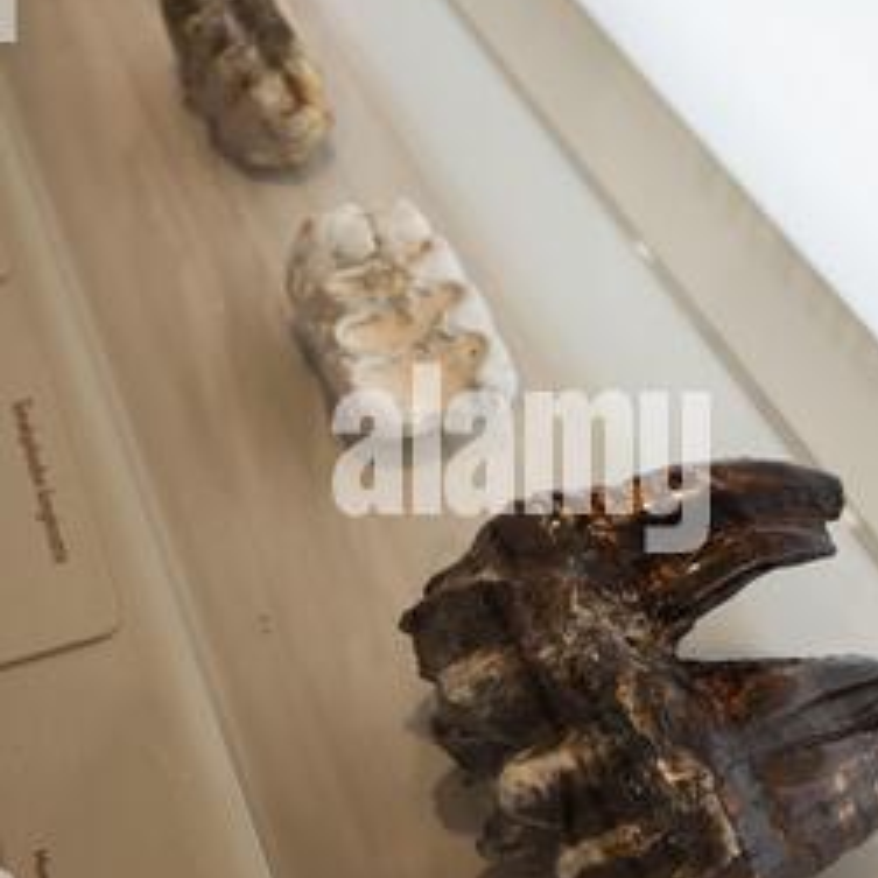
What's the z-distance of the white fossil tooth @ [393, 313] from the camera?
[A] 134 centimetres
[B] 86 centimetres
[B] 86 centimetres
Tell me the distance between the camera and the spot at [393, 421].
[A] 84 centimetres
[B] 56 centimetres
[A] 84 centimetres
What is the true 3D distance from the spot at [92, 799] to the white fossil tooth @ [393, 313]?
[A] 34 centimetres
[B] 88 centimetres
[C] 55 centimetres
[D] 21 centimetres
[D] 21 centimetres
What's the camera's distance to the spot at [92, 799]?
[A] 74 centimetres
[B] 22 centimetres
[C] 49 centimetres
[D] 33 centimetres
[A] 74 centimetres
